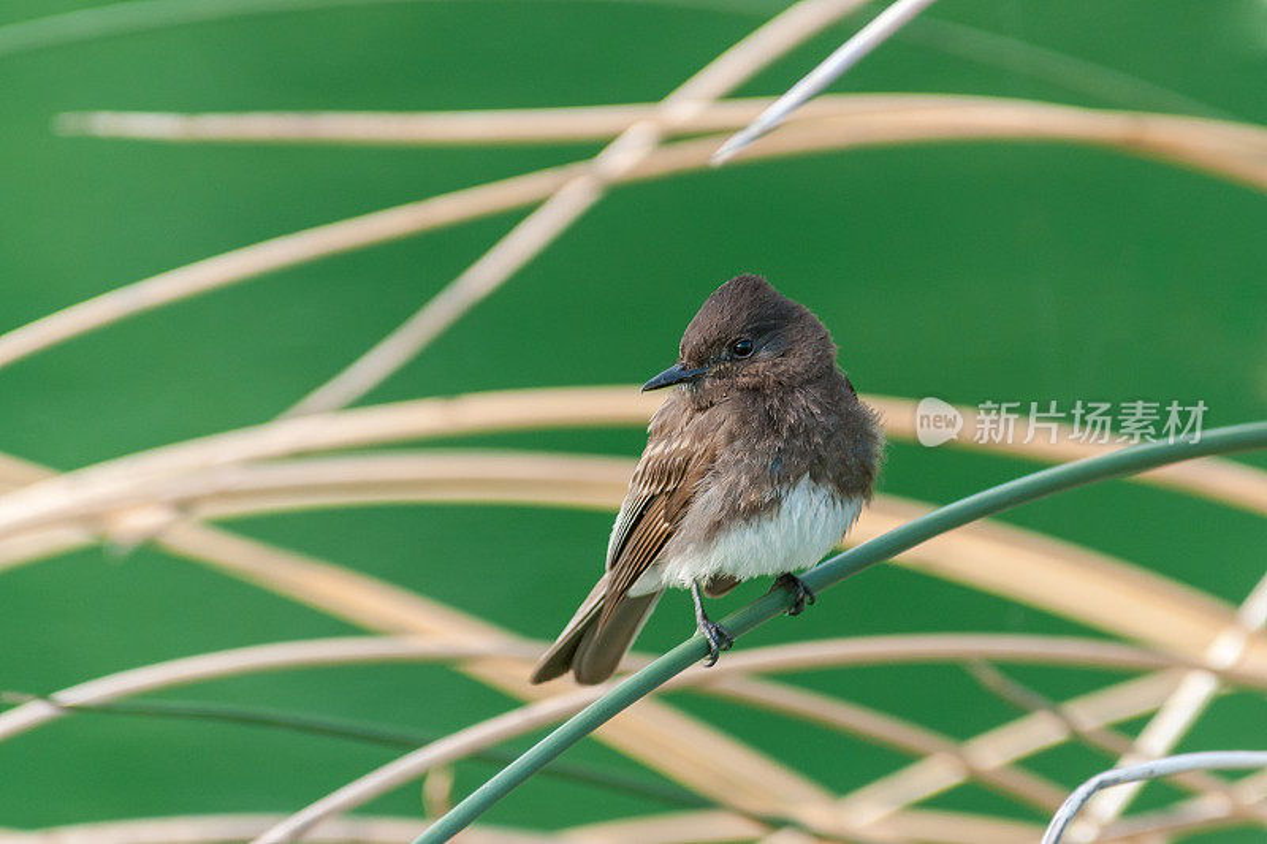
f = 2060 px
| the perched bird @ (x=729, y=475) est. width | 2.9 in. |
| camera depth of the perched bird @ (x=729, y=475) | 27.0 in. |
